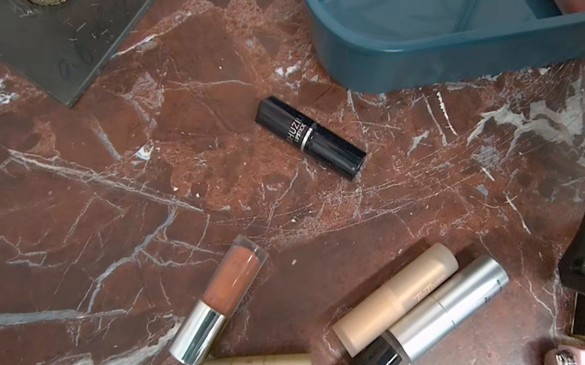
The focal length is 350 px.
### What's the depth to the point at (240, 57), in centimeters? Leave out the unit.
27

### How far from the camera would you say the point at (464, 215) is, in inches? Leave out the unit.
9

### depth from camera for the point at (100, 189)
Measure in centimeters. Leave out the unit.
24

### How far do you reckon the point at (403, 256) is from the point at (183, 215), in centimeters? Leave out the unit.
15

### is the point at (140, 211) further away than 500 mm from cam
no

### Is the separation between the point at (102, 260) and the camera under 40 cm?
yes

